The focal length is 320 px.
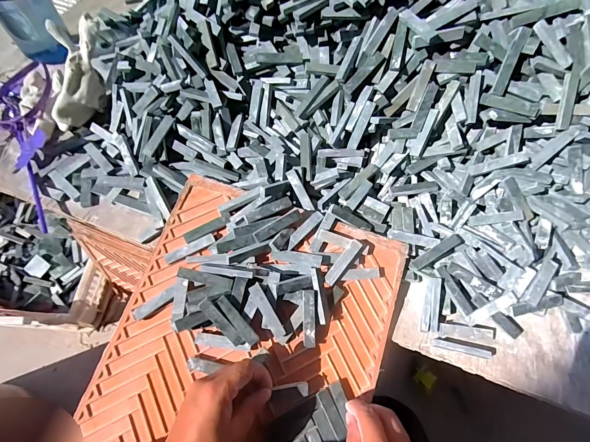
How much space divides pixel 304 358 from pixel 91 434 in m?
0.24

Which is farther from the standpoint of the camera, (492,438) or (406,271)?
(492,438)

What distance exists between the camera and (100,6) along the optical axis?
22.12 inches

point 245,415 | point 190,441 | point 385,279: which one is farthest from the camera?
point 385,279

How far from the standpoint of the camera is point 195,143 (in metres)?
0.44

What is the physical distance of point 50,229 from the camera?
0.79 m

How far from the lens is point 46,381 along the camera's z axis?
77.1cm

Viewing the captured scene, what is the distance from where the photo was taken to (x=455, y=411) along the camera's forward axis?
0.71 metres

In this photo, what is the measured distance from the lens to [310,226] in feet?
1.32

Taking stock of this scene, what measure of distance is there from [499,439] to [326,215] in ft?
2.39

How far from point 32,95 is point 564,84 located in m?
0.69

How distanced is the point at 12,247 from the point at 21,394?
35.0 centimetres

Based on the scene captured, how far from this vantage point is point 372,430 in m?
0.29

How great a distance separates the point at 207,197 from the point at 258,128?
0.392 ft

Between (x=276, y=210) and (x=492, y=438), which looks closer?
(x=276, y=210)

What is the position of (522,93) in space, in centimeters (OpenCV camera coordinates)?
(27.0, -15.2, 37.7)

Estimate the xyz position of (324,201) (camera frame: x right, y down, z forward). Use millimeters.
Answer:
(38, -25, 415)

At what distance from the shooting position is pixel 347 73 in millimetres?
407

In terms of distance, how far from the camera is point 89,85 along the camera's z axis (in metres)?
0.44

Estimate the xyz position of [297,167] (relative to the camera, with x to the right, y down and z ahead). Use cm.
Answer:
(0.3, -7.0, 41.8)

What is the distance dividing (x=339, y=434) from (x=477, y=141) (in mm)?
388

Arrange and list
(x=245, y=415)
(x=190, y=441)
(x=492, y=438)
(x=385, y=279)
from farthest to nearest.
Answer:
(x=492, y=438) → (x=385, y=279) → (x=245, y=415) → (x=190, y=441)

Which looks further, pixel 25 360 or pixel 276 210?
pixel 25 360
